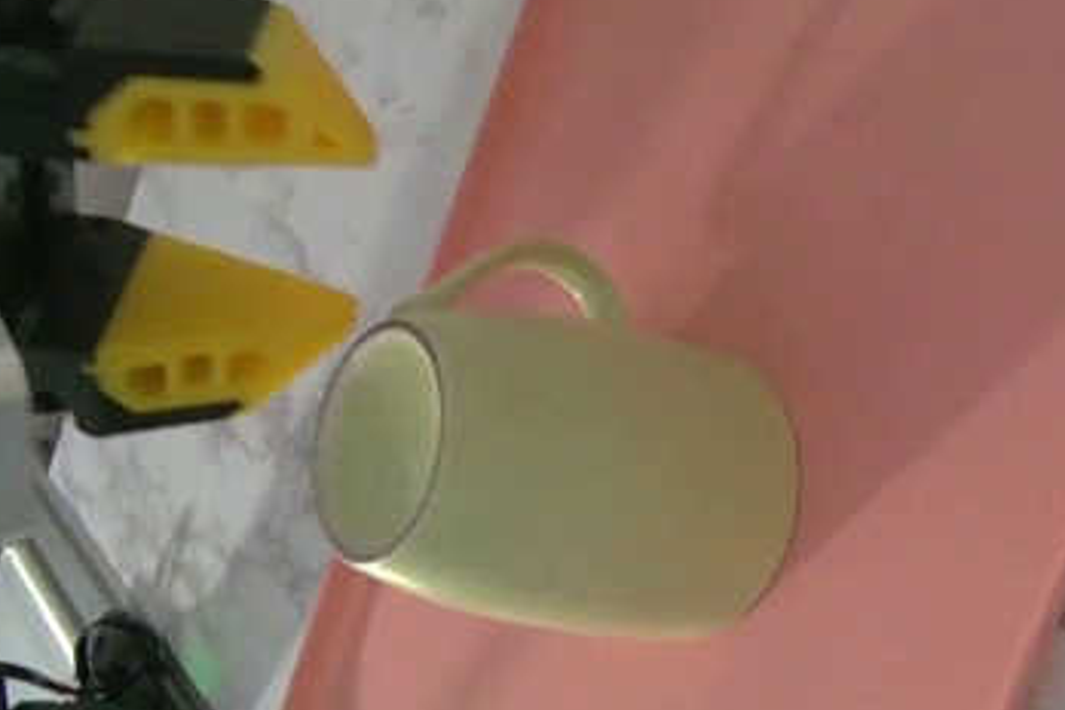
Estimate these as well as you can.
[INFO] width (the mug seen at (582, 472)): 0.121 metres
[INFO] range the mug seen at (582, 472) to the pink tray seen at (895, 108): 0.129 metres
